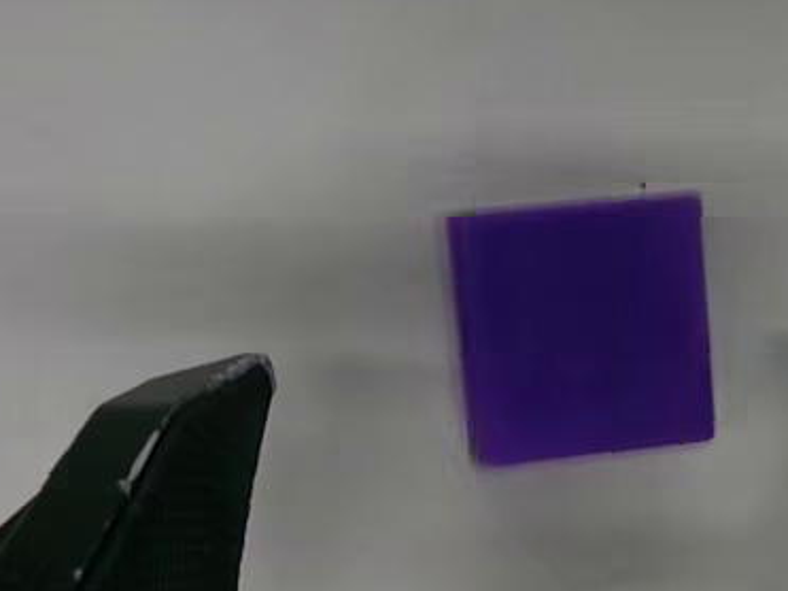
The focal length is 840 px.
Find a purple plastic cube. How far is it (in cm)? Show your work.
Position in the image: (580, 326)
Edges: (572, 202), (596, 454)
Apparent size = sqrt((596 - 572)^2 + (454 - 202)^2) = 253 px
Physical size: about 3.3 cm
Distance from the camera = focal length * physical size / apparent size = 840 * 3.3 / 253 = 11.0 cm
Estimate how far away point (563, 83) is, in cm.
11.5
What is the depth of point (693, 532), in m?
0.114
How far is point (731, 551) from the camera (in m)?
0.114
